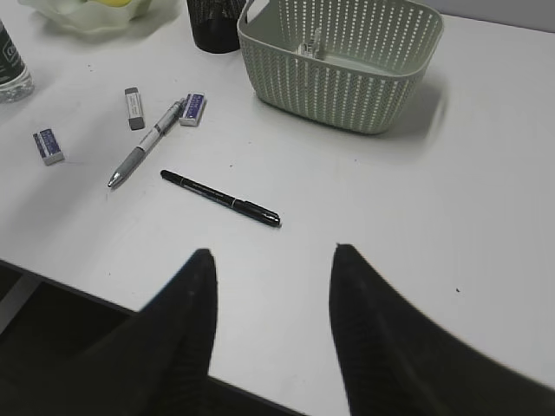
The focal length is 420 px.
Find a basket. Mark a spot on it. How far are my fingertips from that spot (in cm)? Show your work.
Where the fingertips would meet: pixel (275, 281), depth: about 12.1 cm
Basket: pixel (378, 43), depth: about 52.1 cm
Ahead = object depth - fingertip depth = 52.1 - 12.1 = 40.0 cm
Right of the fingertips: about 12.1 cm
Down from the fingertips: about -20.6 cm
Total distance = sqrt(ahead^2 + right^2 + down^2) = sqrt(40.0^2 + 12.1^2 + (-20.6)^2) = 46.6 cm
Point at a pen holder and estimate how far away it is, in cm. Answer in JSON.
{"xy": [214, 17], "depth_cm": 54.0}
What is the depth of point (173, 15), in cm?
62.6
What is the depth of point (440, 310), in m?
0.342
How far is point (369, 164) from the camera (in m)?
0.441
